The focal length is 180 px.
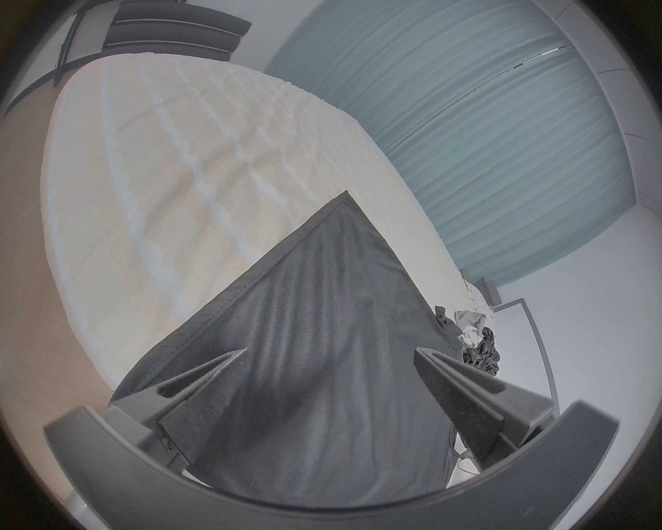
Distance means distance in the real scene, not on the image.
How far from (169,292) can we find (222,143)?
0.198 m

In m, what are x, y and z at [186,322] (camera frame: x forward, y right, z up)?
(0.105, -0.104, -0.041)

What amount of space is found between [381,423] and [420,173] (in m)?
1.653

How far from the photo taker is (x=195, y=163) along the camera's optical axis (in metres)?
0.150

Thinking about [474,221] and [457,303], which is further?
[474,221]

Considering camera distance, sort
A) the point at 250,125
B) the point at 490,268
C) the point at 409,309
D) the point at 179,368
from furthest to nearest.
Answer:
the point at 490,268 → the point at 409,309 → the point at 250,125 → the point at 179,368

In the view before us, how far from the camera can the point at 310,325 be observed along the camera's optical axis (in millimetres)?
172

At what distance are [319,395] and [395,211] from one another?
22.90 inches

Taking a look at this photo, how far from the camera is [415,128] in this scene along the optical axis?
113.2 cm

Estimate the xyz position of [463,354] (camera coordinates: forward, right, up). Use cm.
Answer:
(54.3, 51.1, -33.7)

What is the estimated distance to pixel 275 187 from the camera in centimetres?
22.4

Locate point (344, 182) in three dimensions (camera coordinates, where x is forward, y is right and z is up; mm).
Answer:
(386, 34, 191)

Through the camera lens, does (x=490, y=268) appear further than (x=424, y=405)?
Yes

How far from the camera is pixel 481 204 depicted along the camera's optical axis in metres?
1.199

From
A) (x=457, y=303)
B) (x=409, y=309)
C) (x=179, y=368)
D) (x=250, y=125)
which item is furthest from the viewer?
(x=457, y=303)

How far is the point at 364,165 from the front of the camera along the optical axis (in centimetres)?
57.9

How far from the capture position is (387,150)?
1.320 meters

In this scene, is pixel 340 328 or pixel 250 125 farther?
pixel 250 125

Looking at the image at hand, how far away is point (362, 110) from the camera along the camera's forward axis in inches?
47.81

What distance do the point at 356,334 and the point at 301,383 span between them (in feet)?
0.308

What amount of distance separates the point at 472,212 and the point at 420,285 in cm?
138.7

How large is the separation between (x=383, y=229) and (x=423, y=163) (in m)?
1.302

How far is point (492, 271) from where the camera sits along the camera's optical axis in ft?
4.776
